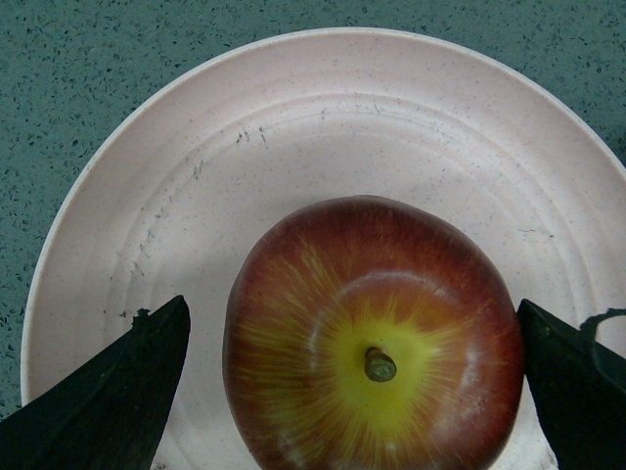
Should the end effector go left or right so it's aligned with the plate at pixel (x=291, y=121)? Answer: left
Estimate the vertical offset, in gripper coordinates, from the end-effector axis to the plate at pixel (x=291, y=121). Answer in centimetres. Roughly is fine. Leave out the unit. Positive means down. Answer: -3
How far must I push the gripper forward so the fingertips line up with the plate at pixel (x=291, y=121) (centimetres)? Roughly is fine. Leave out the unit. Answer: 9
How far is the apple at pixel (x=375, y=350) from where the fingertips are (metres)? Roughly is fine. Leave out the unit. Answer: 0.02
